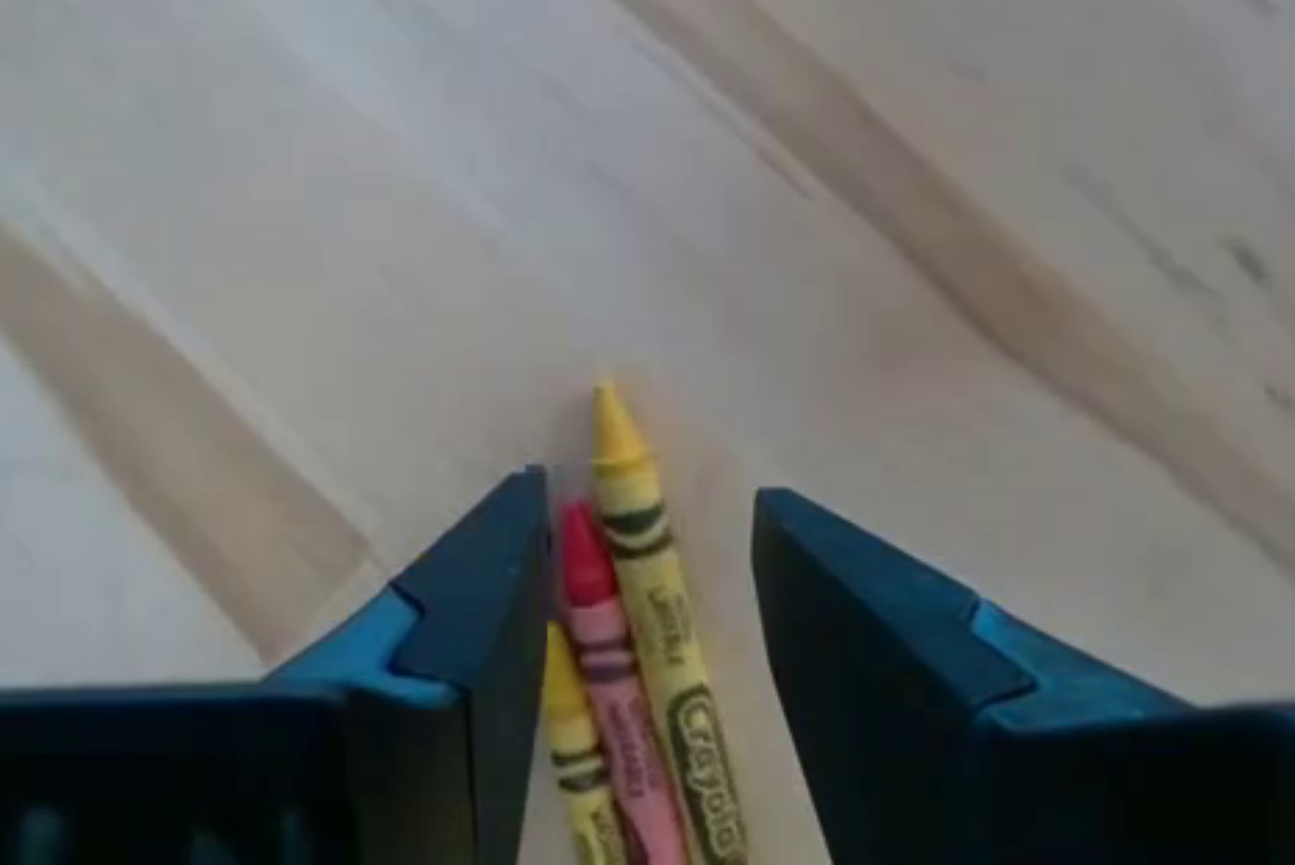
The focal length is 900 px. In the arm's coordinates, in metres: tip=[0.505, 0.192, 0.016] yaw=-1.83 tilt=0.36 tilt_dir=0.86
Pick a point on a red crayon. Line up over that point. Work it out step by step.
Red crayon: pixel (604, 674)
Where the gripper would land: (697, 483)
Offset right in the picture ≈ -0.011 m
Offset up in the picture ≈ -0.027 m
Picture right, in the arm's axes = (cos(yaw), sin(yaw)) = (cos(-1.83), sin(-1.83)) = (-0.256, -0.967)
Picture up, in the arm's axes = (-sin(yaw), cos(yaw)) = (0.967, -0.256)
Move = offset right * picture right + offset up * picture up = -0.011 * (-0.256, -0.967) + (-0.027) * (0.967, -0.256) = (-0.023, 0.018) m
New position = tip + move = (0.505, 0.192) + (-0.023, 0.018) = (0.482, 0.210) m
Distance to move = sqrt((-0.023)^2 + 0.018^2) = 0.029 m
Lined up already (within 0.02 m)? 0.029 >= 0.02, so no
